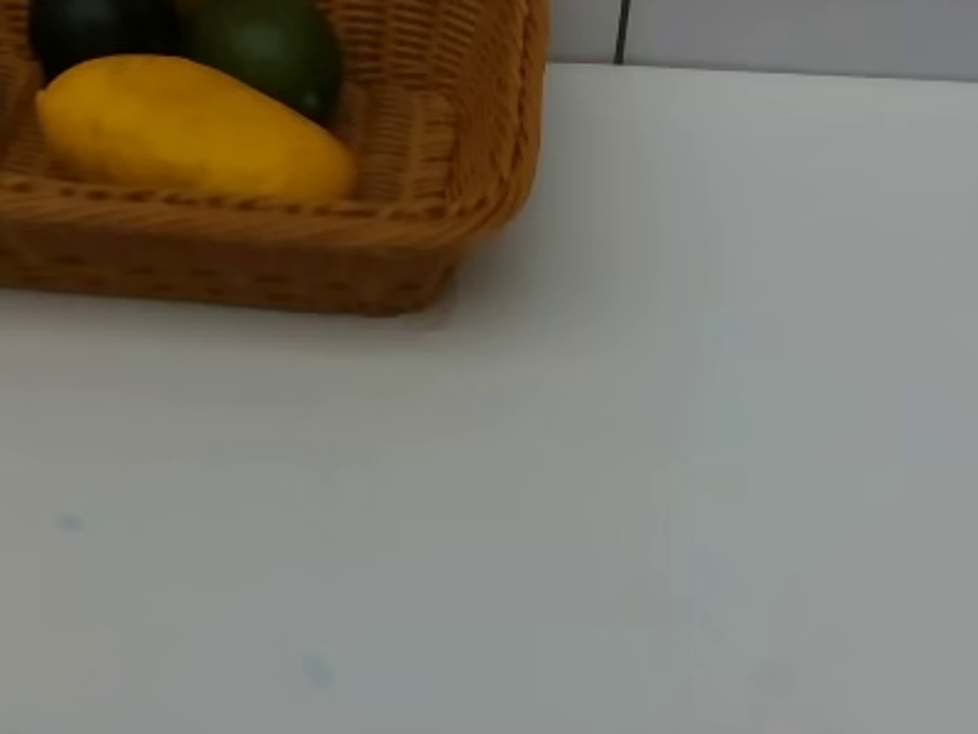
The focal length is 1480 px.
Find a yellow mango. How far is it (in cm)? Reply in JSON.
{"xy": [167, 123], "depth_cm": 53.7}
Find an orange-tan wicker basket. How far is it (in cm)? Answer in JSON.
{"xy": [443, 15], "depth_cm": 64.6}
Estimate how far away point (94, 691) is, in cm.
44.5
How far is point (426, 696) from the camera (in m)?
0.448
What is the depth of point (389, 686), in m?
0.450
